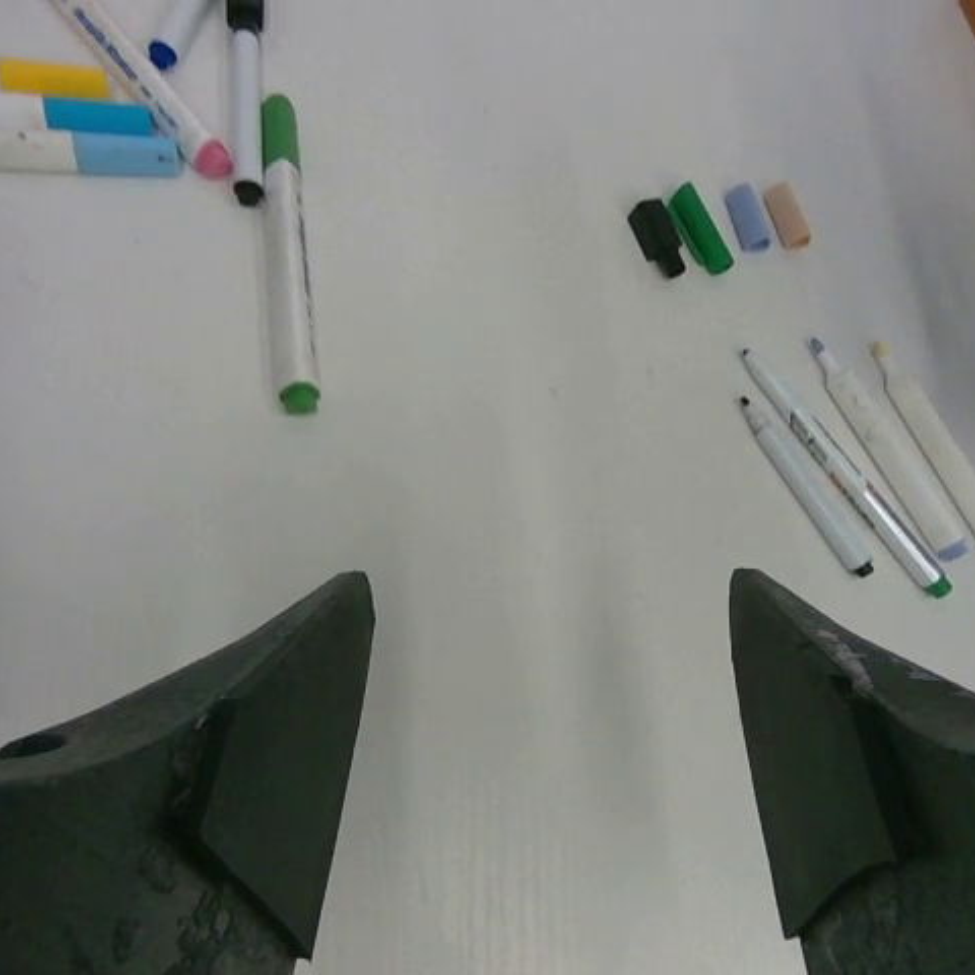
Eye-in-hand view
Can you tell me the distance from the gripper's fingers to the blue cap @ column 98, row 153? Measure in m.
0.219 metres
